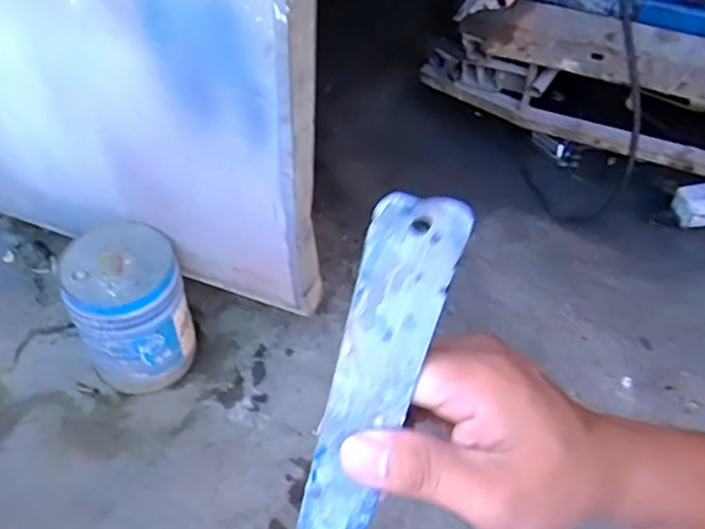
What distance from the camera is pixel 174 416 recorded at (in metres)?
1.498

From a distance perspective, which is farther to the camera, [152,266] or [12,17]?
[152,266]

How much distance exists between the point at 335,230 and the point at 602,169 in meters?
0.997

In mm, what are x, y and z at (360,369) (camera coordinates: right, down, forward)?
(3, 38, 228)

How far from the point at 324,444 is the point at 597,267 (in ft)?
6.002

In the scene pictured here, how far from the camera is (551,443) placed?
0.230 meters

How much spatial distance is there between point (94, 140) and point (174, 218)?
0.239 metres

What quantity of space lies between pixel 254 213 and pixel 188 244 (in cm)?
26.4

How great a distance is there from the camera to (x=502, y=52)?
1.794 m

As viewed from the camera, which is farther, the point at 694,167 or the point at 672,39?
the point at 694,167

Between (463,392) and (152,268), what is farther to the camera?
(152,268)

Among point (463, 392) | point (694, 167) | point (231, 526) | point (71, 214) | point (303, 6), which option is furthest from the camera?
point (694, 167)

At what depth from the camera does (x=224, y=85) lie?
1.065m

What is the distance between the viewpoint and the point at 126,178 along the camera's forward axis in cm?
136.6

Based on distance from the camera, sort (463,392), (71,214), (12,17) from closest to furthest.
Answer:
(463,392), (12,17), (71,214)

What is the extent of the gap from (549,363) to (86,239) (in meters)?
1.187

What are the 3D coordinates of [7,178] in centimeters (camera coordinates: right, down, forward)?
(-91.5, -22.8, 159.0)

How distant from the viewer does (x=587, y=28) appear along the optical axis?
1.665 m

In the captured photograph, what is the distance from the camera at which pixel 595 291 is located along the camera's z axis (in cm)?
184.5

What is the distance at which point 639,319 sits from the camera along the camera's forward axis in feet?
5.848

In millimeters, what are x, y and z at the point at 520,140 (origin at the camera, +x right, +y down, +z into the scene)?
(566, -420, 2150)

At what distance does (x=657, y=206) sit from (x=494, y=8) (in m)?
0.876

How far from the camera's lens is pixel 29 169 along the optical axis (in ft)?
4.930
